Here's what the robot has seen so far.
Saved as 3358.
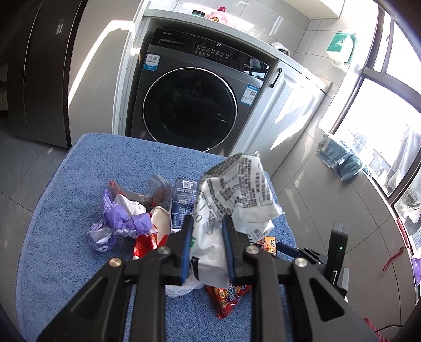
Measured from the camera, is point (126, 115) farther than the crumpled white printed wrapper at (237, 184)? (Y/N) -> Y
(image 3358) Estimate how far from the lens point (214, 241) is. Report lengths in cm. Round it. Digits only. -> 9
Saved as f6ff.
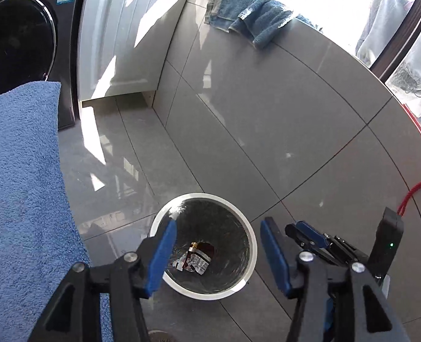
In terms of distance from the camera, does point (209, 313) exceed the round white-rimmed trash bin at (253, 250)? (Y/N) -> Y
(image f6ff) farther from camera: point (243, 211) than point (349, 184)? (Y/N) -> Y
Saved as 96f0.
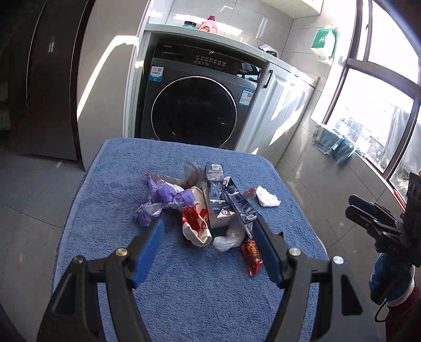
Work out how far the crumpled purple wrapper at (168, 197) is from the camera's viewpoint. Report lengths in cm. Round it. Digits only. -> 26
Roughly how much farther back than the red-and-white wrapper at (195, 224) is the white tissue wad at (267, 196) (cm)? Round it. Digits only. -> 15
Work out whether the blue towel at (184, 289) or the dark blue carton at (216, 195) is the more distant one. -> dark blue carton
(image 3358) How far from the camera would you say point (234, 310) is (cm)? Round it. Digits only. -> 19
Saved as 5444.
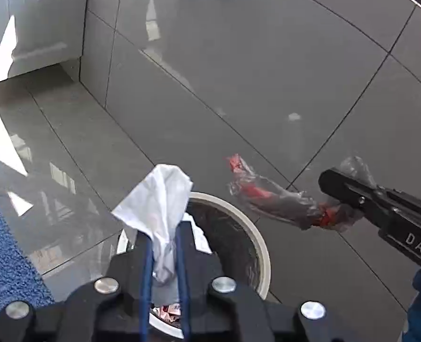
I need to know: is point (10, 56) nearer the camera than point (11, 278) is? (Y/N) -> N
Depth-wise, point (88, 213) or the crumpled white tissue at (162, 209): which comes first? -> crumpled white tissue at (162, 209)
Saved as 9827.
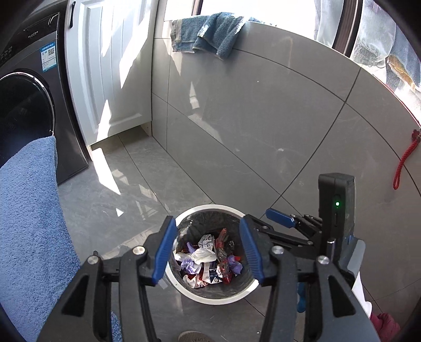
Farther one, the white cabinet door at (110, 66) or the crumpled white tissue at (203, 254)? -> white cabinet door
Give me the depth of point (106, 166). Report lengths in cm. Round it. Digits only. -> 75
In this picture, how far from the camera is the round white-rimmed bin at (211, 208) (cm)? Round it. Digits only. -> 41
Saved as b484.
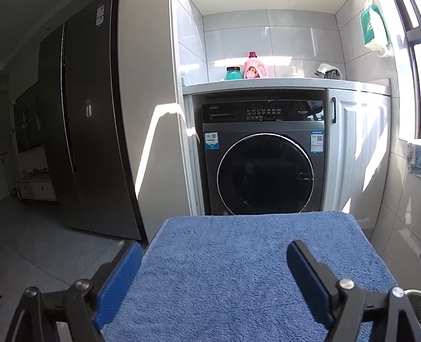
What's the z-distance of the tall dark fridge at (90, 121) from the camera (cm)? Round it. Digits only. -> 109
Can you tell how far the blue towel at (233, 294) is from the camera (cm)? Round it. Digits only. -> 33
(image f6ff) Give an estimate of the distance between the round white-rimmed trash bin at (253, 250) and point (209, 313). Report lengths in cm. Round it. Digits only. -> 32
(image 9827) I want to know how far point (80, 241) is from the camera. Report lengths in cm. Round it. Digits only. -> 48
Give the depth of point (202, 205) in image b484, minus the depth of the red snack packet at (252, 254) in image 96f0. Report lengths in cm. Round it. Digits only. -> 89
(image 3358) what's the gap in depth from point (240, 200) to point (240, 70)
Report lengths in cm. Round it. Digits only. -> 52
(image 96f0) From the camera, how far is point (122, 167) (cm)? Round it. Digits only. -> 36
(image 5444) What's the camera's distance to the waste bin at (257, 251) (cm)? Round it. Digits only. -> 48
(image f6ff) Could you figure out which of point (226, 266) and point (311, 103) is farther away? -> point (226, 266)
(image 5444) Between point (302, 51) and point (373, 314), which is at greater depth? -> point (373, 314)
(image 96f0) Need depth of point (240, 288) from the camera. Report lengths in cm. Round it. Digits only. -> 22
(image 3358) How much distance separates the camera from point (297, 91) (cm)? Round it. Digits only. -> 73
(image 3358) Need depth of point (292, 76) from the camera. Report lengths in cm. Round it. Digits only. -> 67
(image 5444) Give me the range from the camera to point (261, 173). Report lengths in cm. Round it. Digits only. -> 58
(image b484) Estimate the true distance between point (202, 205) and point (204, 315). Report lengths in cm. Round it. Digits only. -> 86
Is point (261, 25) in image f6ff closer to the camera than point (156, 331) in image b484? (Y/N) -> N
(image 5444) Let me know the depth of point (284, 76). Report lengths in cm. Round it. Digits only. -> 45
